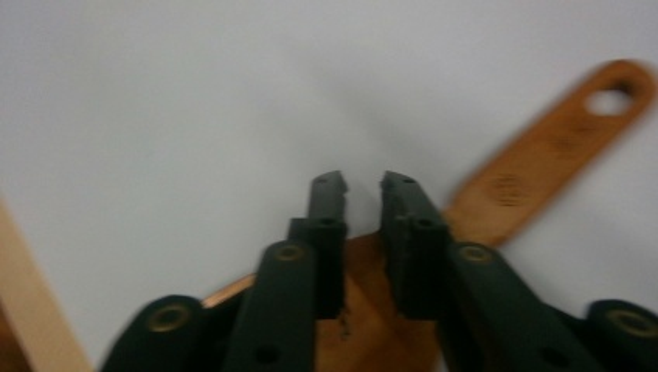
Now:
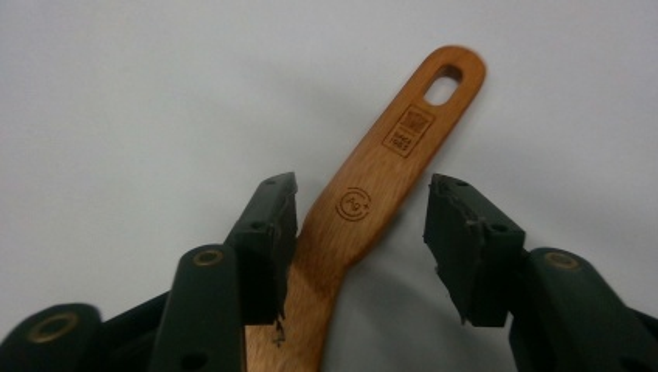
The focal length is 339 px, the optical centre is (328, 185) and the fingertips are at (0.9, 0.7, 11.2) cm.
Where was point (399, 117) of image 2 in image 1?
[564, 120]
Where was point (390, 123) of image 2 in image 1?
[553, 124]
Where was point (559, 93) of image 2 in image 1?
out of view
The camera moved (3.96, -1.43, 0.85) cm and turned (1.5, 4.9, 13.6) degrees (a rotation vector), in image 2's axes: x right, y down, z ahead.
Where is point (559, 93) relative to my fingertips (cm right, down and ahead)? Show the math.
Match in image 1: out of view, so can't triangulate
Depth by eye ≈ 12.9 cm
Right of the camera = (x − centre x) × depth ÷ focal length = (559 − 328) × 12.9 ÷ 339 = 8.8 cm
Down from the camera = (y − centre y) × depth ÷ focal length = (93 − 185) × 12.9 ÷ 339 = -3.5 cm
From the fingertips = (right, down, depth) − fingertips = (8.8, -3.5, 12.9) − (0.9, 0.7, 11.2) = (7.9, -4.2, 1.7) cm
Between the fingers? no
